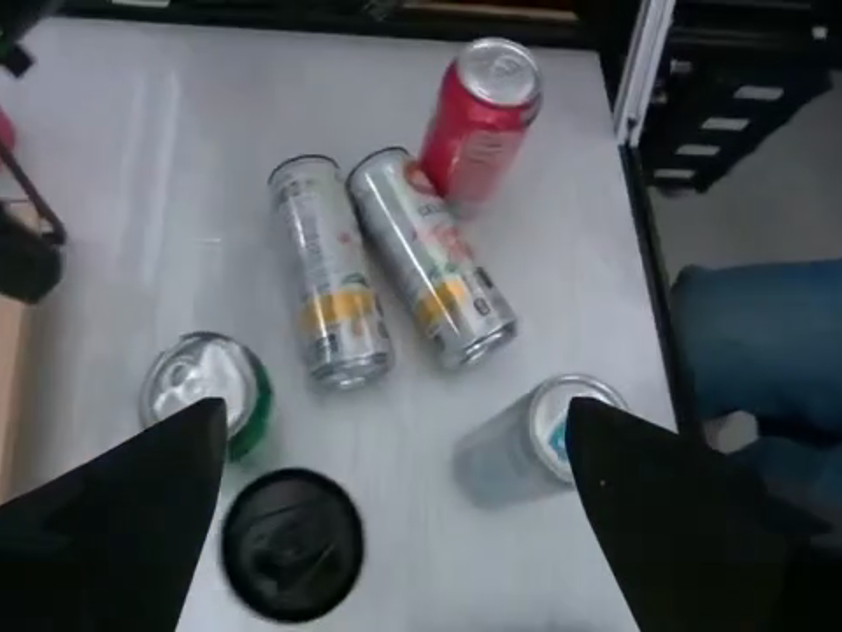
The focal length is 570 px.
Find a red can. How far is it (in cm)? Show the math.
Pixel: (486, 106)
Opposite edges: (437, 104), (520, 145)
Apparent span = sqrt((520 - 437)^2 + (145 - 104)^2) = 93 px
Real span: about 6.1 cm
Distance from the camera = focal length * real span / apparent span = 570 * 6.1 / 93 = 37.4 cm
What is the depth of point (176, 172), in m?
0.448
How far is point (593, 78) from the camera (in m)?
0.517
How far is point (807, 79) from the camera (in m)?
0.544
